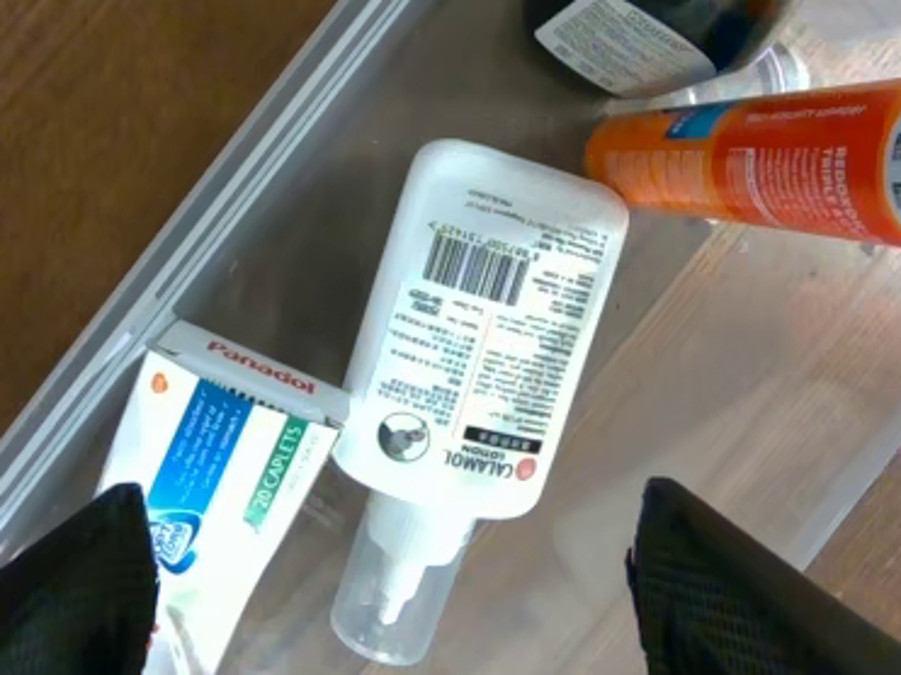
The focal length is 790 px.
Projected onto the approach axis, the distance from the fingertips to the container @ 783,341 comes to 14 cm.
From the hand's current position, the container @ 783,341 is to the right.
